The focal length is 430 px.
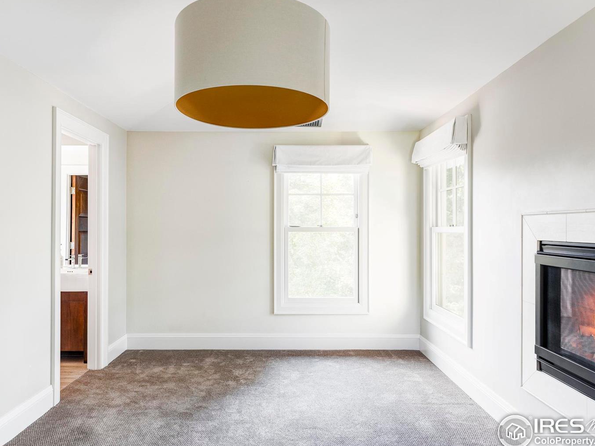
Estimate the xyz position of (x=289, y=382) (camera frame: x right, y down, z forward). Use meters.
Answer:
(-0.07, 1.33, 3.54)

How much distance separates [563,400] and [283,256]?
9.08 ft

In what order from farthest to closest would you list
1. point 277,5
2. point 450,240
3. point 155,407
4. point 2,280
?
1. point 450,240
2. point 155,407
3. point 2,280
4. point 277,5

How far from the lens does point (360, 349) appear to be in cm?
450

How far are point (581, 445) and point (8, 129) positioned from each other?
3536 mm

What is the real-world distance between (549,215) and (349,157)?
7.55 ft

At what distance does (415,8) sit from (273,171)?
8.15 ft

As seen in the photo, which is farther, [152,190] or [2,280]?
[152,190]

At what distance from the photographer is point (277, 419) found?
2837 millimetres

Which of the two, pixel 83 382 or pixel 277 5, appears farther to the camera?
pixel 83 382

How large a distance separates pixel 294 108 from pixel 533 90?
1449mm

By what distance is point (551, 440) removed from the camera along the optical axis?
230 centimetres

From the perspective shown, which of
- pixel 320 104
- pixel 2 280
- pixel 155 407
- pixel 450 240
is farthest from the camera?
pixel 450 240

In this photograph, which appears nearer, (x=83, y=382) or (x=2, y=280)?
(x=2, y=280)

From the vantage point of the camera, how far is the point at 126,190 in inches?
175

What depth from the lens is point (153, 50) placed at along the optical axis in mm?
2686

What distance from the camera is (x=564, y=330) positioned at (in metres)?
2.32

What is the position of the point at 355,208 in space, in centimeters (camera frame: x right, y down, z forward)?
(62, -16, 456)

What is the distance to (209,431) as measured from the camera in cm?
265

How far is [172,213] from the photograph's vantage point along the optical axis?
176 inches

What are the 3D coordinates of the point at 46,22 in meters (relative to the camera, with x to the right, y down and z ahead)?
(-1.32, -1.06, 2.20)

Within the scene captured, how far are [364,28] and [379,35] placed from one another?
0.12 m

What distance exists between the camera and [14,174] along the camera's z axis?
8.37ft
